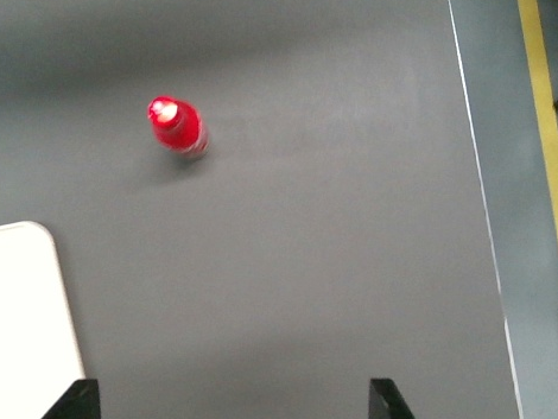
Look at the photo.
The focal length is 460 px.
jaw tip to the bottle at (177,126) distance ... 0.316 m.
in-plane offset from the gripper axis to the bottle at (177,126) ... 0.067 m left; 0.113 m up.
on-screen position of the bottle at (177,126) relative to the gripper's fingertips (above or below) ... Above.
